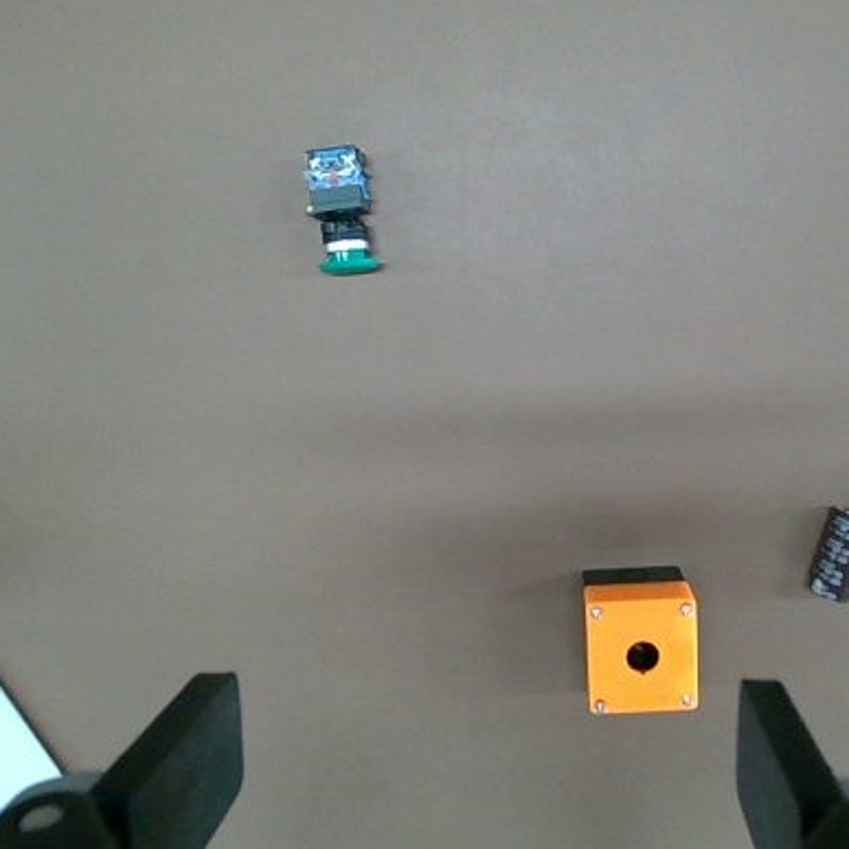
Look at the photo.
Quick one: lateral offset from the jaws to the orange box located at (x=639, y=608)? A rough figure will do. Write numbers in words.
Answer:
seven centimetres right
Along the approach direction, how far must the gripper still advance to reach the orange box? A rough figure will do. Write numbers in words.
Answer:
thirty-eight centimetres
